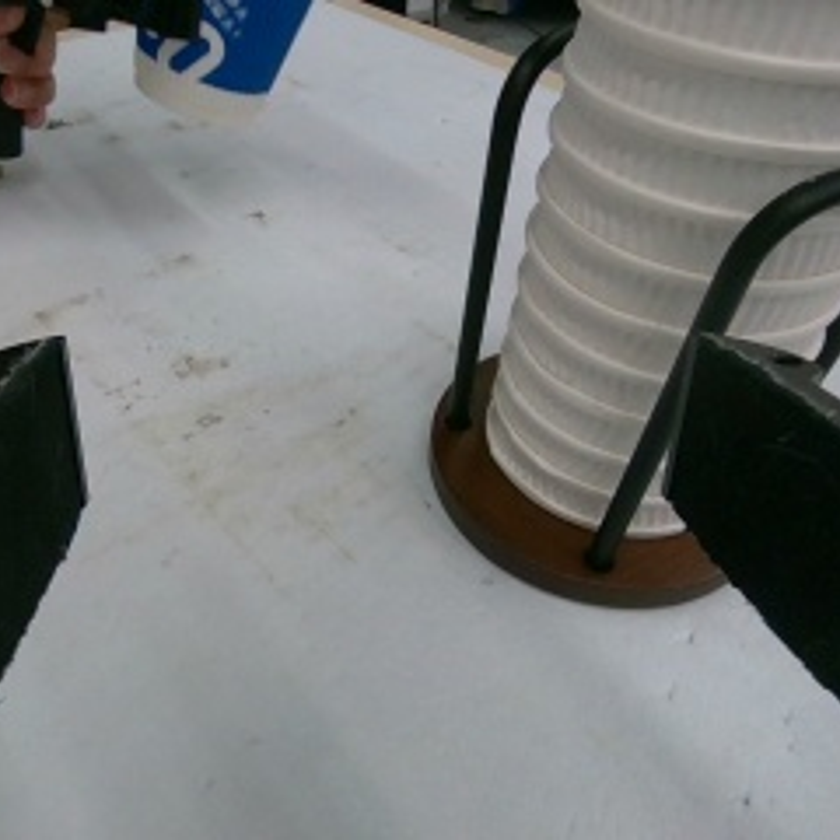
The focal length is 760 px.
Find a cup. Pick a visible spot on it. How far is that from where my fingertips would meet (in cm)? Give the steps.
Where the fingertips would meet: at (374, 463), depth ≈ 11.2 cm
Cup: at (208, 78), depth ≈ 32.1 cm
Forward = object depth - fingertip depth = 32.1 - 11.2 = 20.9 cm
Right of the fingertips ≈ -5.4 cm
Down from the fingertips ≈ -15.1 cm
Straight-line distance = sqrt(forward^2 + right^2 + down^2) = sqrt(20.9^2 + (-5.4)^2 + (-15.1)^2) = 26.3 cm
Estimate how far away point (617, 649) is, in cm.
20.7
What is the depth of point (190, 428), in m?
0.267
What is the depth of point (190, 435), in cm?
26.4
